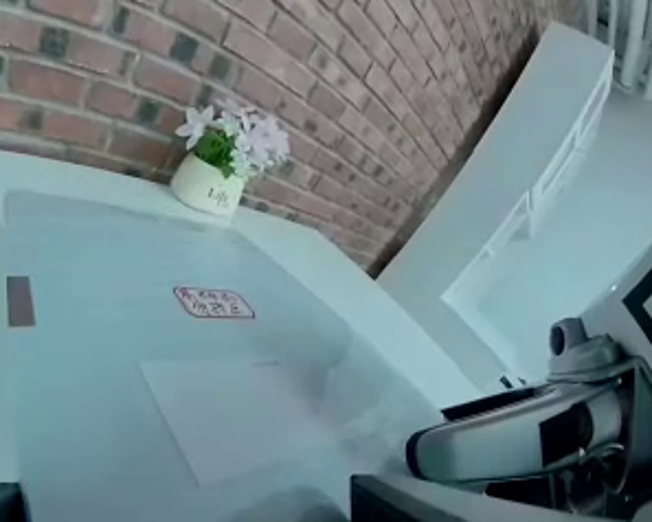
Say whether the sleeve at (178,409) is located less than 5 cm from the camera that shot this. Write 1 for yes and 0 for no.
0
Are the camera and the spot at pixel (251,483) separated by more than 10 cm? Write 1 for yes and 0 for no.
0
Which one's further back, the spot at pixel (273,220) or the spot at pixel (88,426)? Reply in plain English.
Looks like the spot at pixel (273,220).
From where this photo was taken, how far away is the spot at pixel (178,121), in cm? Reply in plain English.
Its depth is about 52.8 cm.
